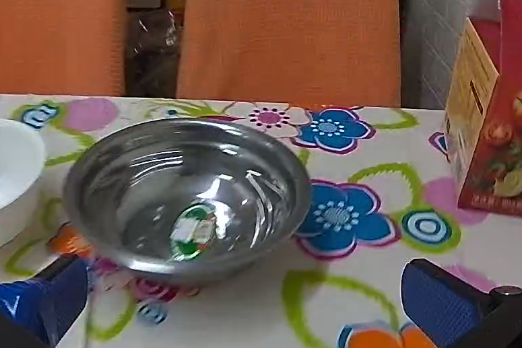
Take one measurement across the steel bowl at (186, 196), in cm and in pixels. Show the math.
Real size ≈ 14.0 cm
Edge pixels: (62, 192), (305, 212)
Apparent size = √((305 - 62)² + (212 - 192)²) = 244 px
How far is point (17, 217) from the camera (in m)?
0.278
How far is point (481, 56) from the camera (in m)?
0.333
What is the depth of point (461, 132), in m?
0.367
